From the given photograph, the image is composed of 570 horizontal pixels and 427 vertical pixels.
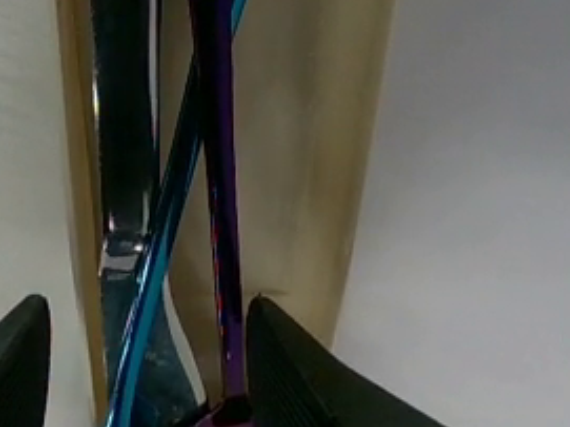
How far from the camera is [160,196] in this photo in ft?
0.455

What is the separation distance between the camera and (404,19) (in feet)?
0.485

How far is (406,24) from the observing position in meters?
0.148

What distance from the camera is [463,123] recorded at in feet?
0.537

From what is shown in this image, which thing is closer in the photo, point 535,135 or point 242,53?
point 242,53

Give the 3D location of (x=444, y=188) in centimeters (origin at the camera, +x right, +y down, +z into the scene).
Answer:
(3.2, -0.5, 17.3)

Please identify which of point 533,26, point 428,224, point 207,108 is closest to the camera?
point 207,108

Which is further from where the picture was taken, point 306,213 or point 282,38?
point 306,213

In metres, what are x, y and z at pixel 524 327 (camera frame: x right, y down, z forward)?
(0.056, 0.027, 0.204)

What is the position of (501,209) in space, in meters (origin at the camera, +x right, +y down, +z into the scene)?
(0.044, -0.001, 0.179)

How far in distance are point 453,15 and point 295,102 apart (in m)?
0.031

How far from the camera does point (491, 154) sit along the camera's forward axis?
0.170 meters

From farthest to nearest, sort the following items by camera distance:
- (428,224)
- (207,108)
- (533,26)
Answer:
1. (428,224)
2. (533,26)
3. (207,108)

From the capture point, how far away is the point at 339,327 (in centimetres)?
19.5

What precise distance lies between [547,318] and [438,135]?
0.210 ft

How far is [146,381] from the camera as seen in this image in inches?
6.20

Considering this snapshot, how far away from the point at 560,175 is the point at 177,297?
8.1cm

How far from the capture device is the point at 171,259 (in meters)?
0.147

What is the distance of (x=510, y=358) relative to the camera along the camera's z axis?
211mm

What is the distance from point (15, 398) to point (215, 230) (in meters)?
0.051

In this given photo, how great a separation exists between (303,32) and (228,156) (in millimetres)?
28

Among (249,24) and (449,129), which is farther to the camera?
(449,129)

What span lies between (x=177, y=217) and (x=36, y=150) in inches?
1.31
